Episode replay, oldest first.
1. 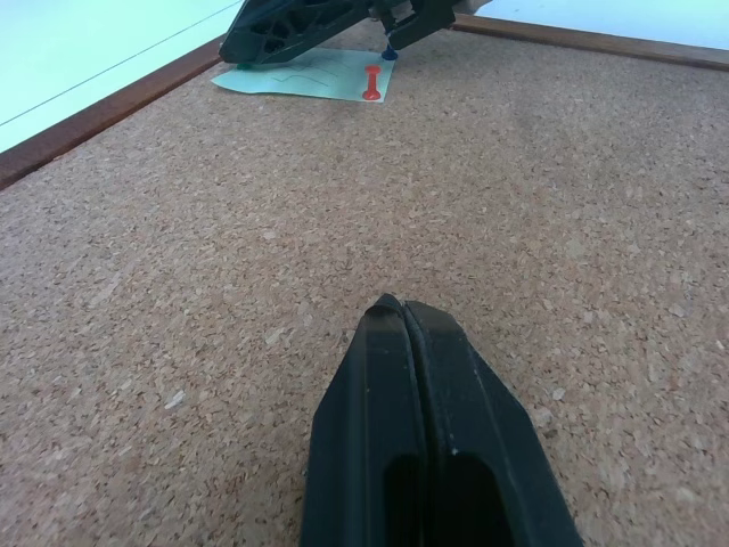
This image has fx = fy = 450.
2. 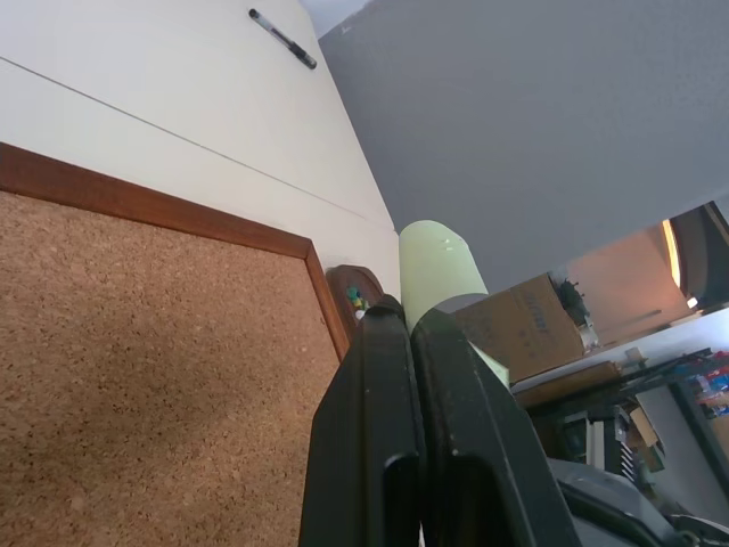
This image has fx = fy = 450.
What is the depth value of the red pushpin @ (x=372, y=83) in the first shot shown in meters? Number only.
0.195
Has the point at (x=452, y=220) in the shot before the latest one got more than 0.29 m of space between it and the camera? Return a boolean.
false
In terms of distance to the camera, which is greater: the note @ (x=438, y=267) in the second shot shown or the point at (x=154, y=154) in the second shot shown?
point at (x=154, y=154) in the second shot shown
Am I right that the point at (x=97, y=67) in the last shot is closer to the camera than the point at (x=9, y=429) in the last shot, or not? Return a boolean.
false
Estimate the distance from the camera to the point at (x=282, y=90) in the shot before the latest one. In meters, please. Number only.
0.192
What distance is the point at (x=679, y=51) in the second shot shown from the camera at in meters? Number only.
0.677
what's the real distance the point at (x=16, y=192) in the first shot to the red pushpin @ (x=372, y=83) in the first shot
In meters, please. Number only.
0.141
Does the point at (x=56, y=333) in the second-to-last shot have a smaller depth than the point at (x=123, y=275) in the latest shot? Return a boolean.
true
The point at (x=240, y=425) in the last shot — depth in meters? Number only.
0.187
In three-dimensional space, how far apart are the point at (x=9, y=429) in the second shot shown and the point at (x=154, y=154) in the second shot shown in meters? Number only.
0.164
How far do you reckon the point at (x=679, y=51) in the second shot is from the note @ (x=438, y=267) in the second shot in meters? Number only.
0.814
